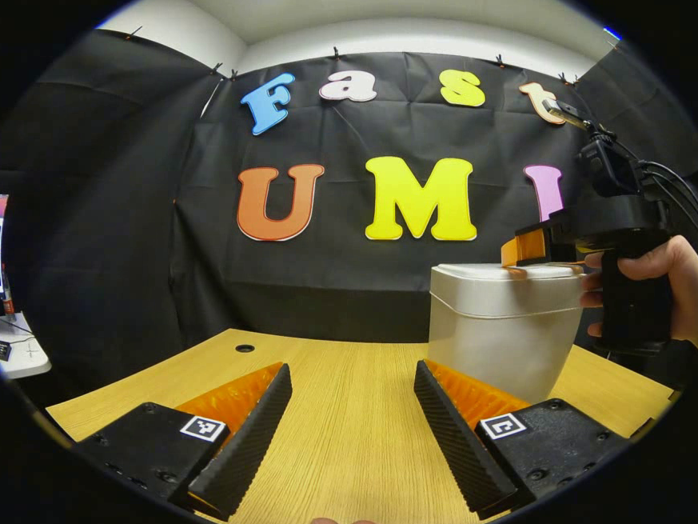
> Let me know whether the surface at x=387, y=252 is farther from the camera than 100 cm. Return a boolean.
False
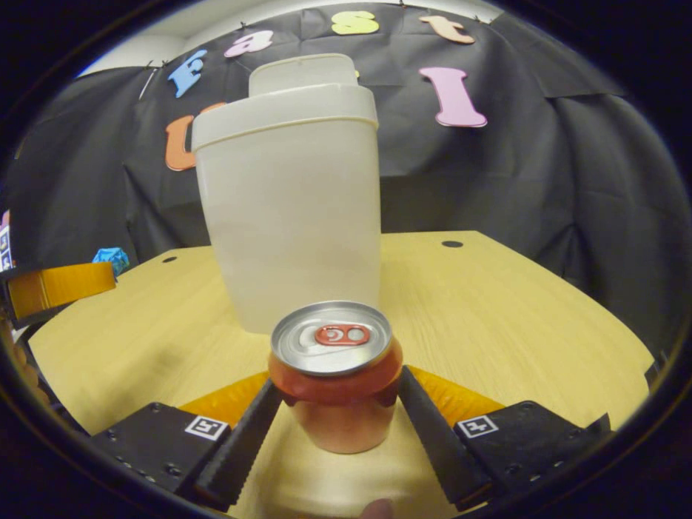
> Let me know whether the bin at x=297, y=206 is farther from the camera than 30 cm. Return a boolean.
False
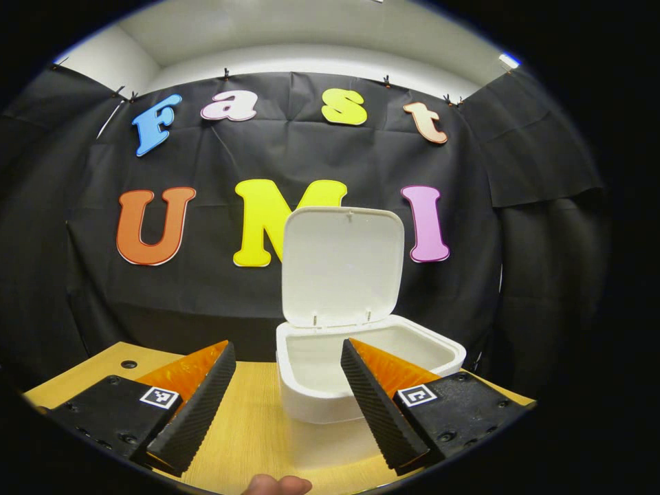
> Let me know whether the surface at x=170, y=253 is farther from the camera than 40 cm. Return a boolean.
True
